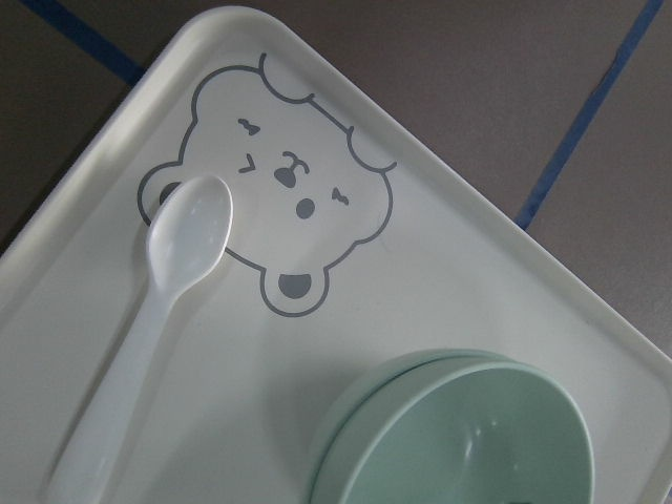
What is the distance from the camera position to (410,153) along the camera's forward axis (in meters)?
0.257

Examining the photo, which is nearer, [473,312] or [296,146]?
[296,146]

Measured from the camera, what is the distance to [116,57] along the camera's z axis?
0.217m

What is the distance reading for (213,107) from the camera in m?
0.229

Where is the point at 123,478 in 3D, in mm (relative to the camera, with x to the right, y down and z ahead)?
(-97, 102, 221)

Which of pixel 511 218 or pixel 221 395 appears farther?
pixel 511 218

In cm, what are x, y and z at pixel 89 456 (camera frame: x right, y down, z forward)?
(-10.9, 8.9, 21.5)

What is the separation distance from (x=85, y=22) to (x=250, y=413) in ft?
0.633

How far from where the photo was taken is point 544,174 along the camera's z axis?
0.285 metres

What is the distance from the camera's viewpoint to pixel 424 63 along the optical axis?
0.262 m

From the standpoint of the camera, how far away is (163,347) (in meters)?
0.224

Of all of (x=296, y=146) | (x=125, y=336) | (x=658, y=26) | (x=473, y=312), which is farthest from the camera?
(x=658, y=26)

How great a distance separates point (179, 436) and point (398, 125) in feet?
0.607

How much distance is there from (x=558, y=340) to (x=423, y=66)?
176 mm

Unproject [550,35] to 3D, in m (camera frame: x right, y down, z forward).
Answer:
(0.125, -0.128, 0.284)

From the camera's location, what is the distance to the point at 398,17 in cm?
25.7

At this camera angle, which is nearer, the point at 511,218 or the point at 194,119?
the point at 194,119

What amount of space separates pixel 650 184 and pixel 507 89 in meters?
0.117

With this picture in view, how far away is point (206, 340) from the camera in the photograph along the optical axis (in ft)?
0.757

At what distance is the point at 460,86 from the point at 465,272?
4.02 inches

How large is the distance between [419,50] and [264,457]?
0.224 metres

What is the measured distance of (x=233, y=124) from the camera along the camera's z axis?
9.13 inches

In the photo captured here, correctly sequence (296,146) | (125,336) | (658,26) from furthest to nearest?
1. (658,26)
2. (296,146)
3. (125,336)
